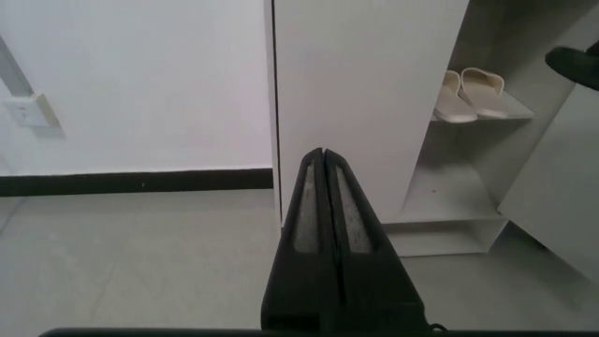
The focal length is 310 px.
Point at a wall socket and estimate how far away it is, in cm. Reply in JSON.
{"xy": [30, 109], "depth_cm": 72.5}
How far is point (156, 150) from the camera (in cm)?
84.7
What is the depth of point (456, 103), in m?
0.600
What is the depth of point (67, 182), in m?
0.889
